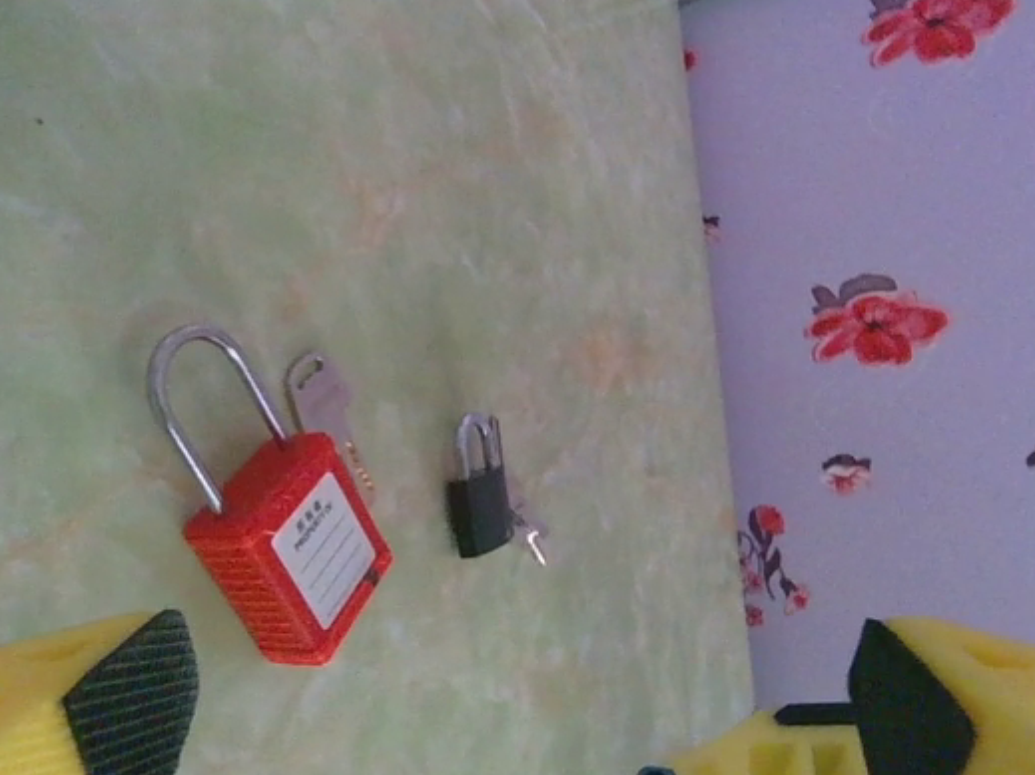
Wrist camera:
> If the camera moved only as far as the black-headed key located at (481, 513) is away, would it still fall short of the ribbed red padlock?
no
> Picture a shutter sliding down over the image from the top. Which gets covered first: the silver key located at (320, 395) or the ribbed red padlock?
the silver key
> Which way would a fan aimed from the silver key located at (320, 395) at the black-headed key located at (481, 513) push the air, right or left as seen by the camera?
right
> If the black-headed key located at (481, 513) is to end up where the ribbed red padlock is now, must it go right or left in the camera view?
left
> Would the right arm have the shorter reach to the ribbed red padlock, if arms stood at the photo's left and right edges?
no
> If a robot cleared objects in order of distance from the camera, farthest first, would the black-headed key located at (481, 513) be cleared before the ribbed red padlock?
yes
